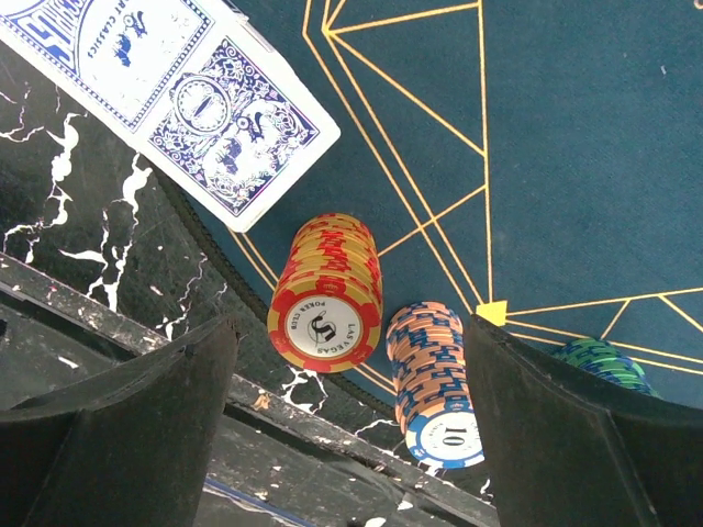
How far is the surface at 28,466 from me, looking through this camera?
Around 5.4 cm.
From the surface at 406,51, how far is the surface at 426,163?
Around 4.6 cm.
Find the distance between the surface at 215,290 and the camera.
Around 23.0 cm.
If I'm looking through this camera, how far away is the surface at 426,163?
Around 19.1 cm.
